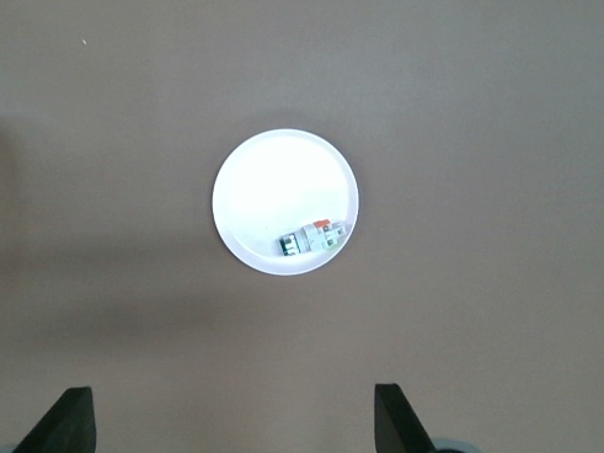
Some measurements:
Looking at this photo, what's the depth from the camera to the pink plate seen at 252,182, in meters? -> That's 0.608 meters.
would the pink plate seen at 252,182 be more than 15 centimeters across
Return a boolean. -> True
